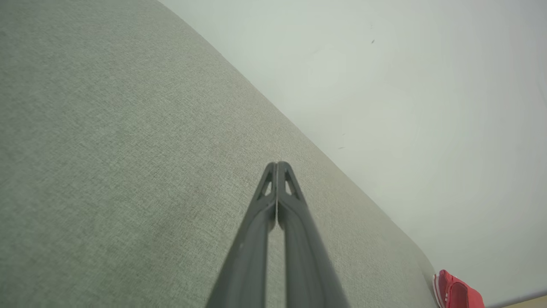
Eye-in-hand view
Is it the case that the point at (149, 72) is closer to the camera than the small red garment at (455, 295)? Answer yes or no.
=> yes
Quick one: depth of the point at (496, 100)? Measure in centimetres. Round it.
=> Close to 53 cm.
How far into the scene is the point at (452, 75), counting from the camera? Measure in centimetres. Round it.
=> Approximately 51 cm.
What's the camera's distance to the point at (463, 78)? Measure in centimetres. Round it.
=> Looks like 51 cm.
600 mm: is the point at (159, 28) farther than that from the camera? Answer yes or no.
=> no
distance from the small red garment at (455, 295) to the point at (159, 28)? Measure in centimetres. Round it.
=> Roughly 75 cm.
